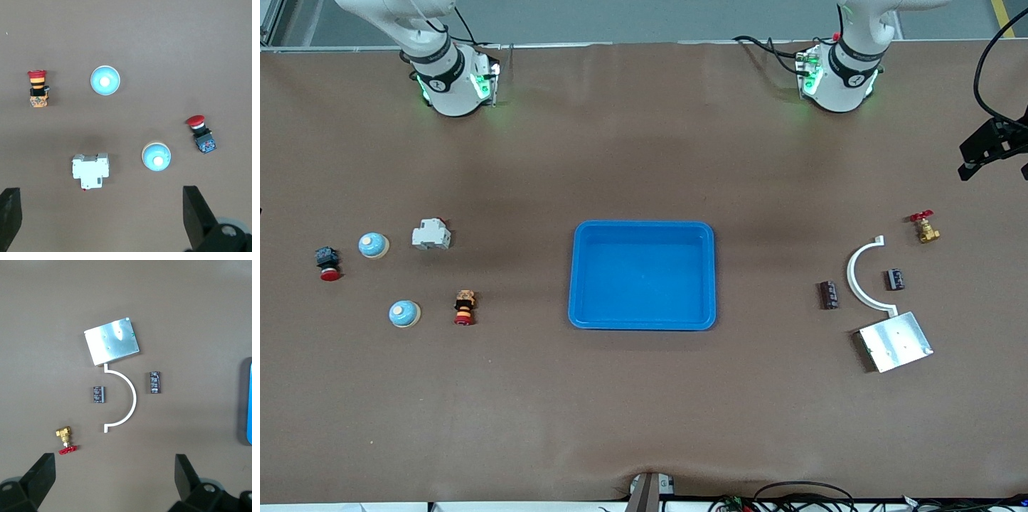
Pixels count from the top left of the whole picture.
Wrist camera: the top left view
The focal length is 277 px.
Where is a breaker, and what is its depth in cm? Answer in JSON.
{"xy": [91, 169], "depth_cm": 59.2}
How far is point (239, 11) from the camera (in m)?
0.592
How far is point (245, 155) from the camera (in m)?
0.625
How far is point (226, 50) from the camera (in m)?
0.601
